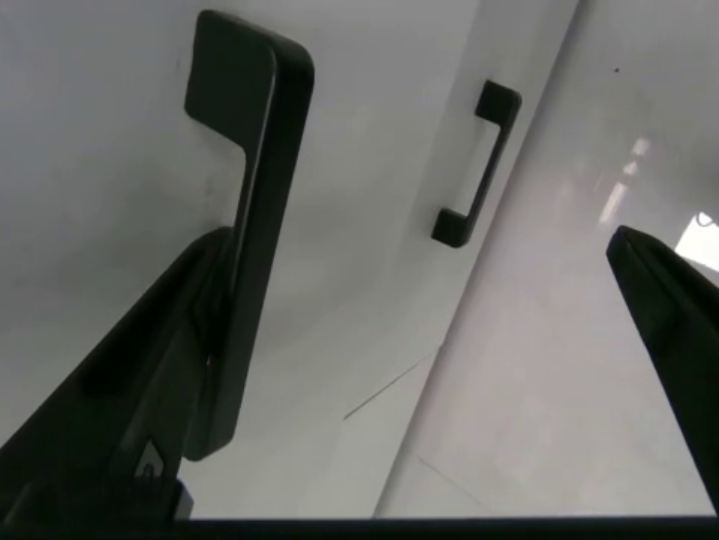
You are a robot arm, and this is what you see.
Prompt: The surface at (x=551, y=146): more than 100 centimetres from the lens or not? Write 1 for yes and 0 for no.
Response: 0

Prompt: The surface at (x=113, y=252): more than 8 centimetres from the lens or not? Write 1 for yes and 0 for no.
Response: 1

Prompt: The surface at (x=575, y=411): more than 30 centimetres from the lens or not? Write 1 for yes and 0 for no.
Response: 1

Prompt: The surface at (x=102, y=200): more than 5 centimetres from the lens or not? Write 1 for yes and 0 for no.
Response: 1

Prompt: The surface at (x=20, y=155): more than 5 centimetres from the lens or not? Write 1 for yes and 0 for no.
Response: 1

